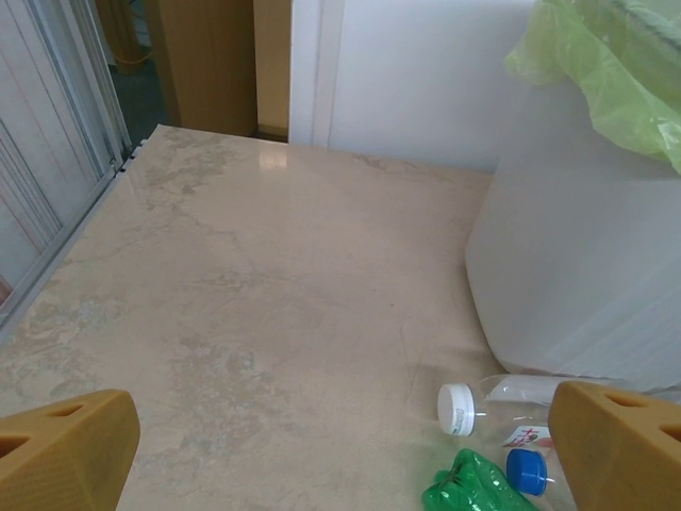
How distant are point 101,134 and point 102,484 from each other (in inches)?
22.92

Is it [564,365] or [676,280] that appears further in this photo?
[564,365]

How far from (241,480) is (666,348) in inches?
13.32

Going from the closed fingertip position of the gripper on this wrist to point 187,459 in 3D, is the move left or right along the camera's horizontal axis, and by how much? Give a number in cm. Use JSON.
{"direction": "left", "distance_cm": 11.8}

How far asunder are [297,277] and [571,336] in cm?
26.6

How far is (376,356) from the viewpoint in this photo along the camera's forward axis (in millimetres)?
403

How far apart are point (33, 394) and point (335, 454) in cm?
25.8

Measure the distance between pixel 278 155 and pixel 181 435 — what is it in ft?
1.269

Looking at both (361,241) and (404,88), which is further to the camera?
(404,88)

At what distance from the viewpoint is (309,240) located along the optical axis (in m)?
0.493

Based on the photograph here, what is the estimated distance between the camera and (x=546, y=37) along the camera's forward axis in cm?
27.0

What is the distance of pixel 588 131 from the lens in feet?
0.833

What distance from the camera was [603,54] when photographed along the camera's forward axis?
21.4 cm

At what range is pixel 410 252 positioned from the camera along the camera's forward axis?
1.630 ft

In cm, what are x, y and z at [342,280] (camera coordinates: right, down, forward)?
(0.6, 3.0, 45.8)

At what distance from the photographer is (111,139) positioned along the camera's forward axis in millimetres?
567

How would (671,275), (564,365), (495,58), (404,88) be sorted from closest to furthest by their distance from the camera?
(671,275) → (564,365) → (495,58) → (404,88)

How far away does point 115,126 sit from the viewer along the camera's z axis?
1.840 ft

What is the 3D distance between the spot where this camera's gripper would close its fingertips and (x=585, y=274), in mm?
244

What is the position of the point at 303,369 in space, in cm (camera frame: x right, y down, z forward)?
(-3.0, 10.9, 38.5)

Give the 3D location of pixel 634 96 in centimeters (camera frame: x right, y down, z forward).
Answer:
(13.7, -7.2, 18.9)

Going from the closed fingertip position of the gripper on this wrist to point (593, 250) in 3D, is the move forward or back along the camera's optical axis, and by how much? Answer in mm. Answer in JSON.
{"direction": "forward", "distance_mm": 168}

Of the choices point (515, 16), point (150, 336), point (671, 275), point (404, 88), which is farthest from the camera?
point (404, 88)

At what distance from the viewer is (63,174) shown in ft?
1.675

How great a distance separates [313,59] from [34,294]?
429 mm

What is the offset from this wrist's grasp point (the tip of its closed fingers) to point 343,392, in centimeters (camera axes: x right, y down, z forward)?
(0.5, 9.2, 28.1)

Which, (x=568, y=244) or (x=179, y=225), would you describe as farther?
(x=179, y=225)
